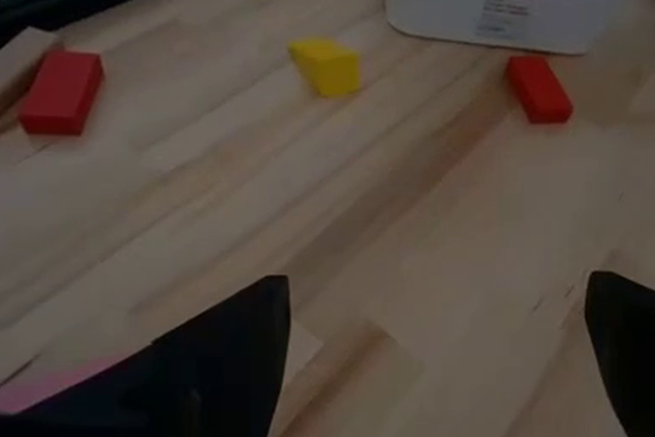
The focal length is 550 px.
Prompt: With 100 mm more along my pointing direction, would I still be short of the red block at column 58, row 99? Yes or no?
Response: yes

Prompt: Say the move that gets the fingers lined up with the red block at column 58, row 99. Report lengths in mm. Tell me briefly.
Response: 206 mm left and 4 mm up, then it's aligned.

